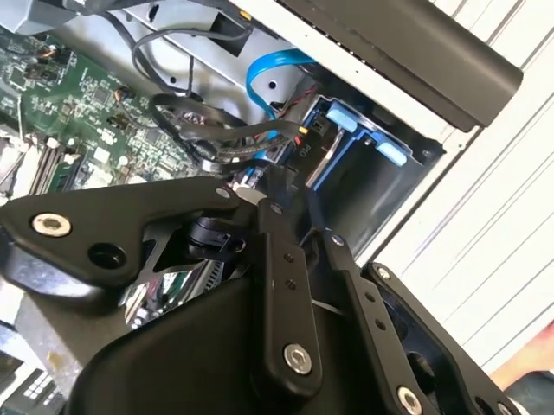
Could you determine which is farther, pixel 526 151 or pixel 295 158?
pixel 526 151

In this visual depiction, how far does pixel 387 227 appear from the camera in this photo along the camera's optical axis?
187 millimetres

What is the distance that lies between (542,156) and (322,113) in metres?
0.26

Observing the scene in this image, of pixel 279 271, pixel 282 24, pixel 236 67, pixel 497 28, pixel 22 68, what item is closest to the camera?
pixel 279 271

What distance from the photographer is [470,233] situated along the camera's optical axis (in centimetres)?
34.8

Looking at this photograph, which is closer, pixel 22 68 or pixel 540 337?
pixel 22 68

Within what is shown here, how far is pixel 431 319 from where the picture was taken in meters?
0.10

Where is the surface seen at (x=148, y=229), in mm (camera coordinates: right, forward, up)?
(-32, 86, -6)

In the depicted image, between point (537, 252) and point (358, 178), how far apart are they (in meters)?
0.22

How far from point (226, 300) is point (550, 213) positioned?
378 millimetres

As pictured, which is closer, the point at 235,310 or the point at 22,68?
the point at 235,310

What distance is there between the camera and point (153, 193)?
0.10m

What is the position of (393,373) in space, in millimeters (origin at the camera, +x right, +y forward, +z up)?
(24, 70, -35)

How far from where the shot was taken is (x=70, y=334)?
63mm

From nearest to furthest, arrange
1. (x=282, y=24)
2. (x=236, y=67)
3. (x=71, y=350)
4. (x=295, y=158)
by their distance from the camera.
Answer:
(x=71, y=350), (x=282, y=24), (x=295, y=158), (x=236, y=67)

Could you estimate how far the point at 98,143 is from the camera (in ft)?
1.10

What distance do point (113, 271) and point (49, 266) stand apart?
0.036 feet

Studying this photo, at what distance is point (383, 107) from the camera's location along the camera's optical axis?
0.537 feet

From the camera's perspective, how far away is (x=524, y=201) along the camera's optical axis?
13.05 inches

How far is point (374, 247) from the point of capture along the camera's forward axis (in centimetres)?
19.1

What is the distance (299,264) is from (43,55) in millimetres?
321

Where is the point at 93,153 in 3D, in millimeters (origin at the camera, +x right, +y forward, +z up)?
(-181, 338, 52)

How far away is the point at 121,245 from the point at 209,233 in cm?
3.4
